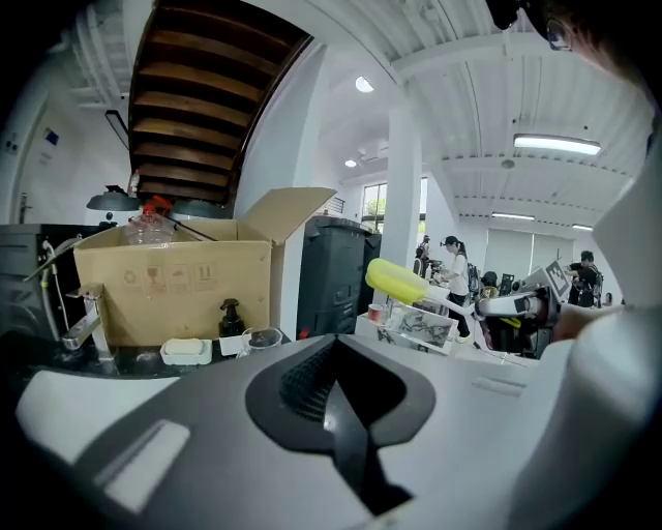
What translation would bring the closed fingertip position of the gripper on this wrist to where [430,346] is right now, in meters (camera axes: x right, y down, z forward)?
(0.381, 0.281, 0.397)

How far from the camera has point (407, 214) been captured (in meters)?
1.082

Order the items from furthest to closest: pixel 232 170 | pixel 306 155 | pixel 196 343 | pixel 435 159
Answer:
1. pixel 435 159
2. pixel 232 170
3. pixel 306 155
4. pixel 196 343

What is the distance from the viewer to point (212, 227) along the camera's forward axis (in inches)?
26.32

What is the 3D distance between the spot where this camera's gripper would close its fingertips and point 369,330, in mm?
685

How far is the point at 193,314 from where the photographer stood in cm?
29.6

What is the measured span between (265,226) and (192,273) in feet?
0.962

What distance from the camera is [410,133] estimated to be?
1.026 m

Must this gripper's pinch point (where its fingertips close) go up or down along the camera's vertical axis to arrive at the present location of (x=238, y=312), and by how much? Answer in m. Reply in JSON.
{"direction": "down", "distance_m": 0.085}

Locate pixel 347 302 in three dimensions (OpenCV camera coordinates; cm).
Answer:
(10.9, 29.4, 107.3)

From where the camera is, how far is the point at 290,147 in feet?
2.334

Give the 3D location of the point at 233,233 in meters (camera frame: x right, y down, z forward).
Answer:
(-0.528, -0.149, 0.752)

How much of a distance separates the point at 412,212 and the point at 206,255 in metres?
1.216

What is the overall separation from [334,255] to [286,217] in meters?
0.498

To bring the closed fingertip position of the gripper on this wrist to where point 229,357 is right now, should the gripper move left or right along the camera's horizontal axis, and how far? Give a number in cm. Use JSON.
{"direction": "left", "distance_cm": 25.5}

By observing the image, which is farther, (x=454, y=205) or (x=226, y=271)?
(x=454, y=205)

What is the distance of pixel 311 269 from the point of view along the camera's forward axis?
3.070ft

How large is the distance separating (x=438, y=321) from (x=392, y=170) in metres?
1.198

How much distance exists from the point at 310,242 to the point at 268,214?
377 millimetres

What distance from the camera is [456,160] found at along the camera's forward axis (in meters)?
1.908

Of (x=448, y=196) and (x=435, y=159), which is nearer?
(x=435, y=159)

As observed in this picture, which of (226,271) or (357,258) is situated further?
(357,258)

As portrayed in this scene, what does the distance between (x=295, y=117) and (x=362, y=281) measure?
4.107ft

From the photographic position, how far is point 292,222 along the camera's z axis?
0.450m

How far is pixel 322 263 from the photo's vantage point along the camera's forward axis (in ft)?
3.018

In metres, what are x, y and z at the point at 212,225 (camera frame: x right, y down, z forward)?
(-0.602, -0.183, 0.668)

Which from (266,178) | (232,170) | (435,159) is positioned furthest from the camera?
(435,159)
